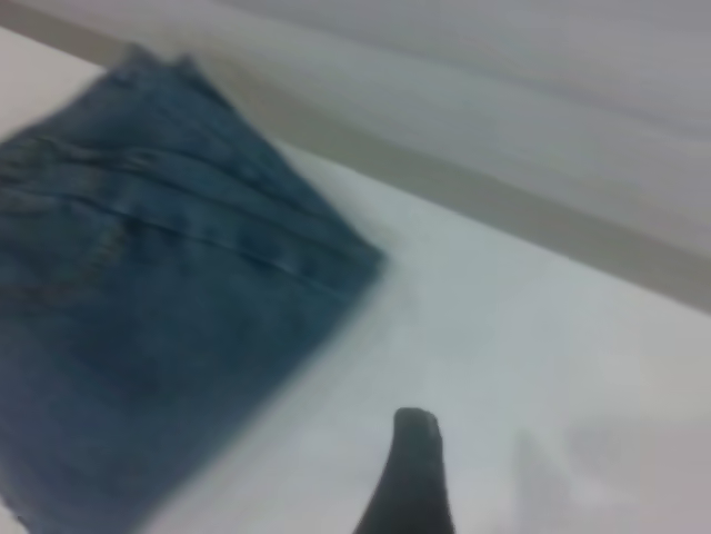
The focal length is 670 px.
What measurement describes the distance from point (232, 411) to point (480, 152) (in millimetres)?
235

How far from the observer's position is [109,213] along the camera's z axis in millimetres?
451

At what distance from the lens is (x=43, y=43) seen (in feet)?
1.784

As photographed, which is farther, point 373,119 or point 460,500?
point 373,119

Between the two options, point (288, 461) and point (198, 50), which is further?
point (198, 50)

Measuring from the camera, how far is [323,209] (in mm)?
432

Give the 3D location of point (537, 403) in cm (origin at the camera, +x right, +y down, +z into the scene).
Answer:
(10.3, 7.1, 37.3)

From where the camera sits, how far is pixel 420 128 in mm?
475

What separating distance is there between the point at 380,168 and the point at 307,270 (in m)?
0.092

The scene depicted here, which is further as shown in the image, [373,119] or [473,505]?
[373,119]

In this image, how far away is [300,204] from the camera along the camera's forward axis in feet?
1.432

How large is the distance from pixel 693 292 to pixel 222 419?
0.895 ft

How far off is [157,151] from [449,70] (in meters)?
0.204

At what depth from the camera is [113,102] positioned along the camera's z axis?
1.650 feet

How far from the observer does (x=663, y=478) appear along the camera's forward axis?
0.349 m

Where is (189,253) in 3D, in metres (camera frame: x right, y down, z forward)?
(-0.102, -0.013, 0.430)

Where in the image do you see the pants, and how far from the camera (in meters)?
[156,323], 0.417 meters

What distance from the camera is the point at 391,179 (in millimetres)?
442
